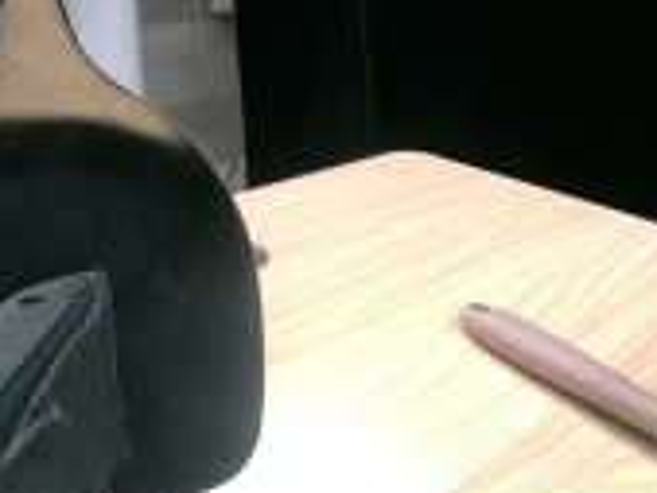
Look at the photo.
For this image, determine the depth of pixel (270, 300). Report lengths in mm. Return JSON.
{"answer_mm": 449}

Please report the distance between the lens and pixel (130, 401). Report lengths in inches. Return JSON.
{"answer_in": 5.9}

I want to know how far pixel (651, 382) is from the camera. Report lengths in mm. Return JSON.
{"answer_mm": 381}

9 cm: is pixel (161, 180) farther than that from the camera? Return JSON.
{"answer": true}

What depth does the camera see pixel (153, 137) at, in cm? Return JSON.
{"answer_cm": 14.6}

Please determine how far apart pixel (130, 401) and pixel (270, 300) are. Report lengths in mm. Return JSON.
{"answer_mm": 299}

